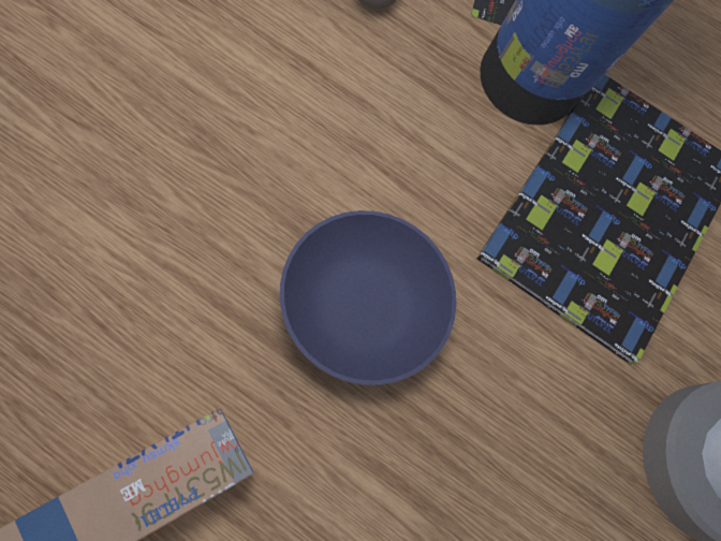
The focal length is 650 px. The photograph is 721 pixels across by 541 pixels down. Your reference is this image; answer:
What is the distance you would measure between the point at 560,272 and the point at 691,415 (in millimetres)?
132

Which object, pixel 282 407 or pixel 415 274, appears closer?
pixel 282 407

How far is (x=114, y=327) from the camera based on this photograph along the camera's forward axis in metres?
0.445

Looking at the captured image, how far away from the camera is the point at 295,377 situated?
45.7 centimetres

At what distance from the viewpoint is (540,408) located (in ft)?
1.580

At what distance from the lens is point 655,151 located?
0.551 meters

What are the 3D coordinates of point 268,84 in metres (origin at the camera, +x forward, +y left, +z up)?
(0.518, 0.074, 0.149)

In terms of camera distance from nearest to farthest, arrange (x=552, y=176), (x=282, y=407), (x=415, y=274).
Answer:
(x=282, y=407) < (x=415, y=274) < (x=552, y=176)

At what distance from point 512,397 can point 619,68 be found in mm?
309

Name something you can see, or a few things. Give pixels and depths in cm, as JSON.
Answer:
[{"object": "book", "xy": [612, 217], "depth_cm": 52.6}, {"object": "bowl", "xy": [368, 297], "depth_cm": 47.8}]

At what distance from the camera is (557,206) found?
0.521 meters

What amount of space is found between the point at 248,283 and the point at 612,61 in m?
0.305

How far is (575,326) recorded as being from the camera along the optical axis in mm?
504

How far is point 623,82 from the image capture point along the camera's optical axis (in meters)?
0.577

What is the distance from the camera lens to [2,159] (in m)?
0.464

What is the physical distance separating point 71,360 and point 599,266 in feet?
1.291

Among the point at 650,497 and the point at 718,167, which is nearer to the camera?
the point at 650,497

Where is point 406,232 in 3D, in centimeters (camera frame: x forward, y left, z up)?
(47.3, -3.3, 2.8)
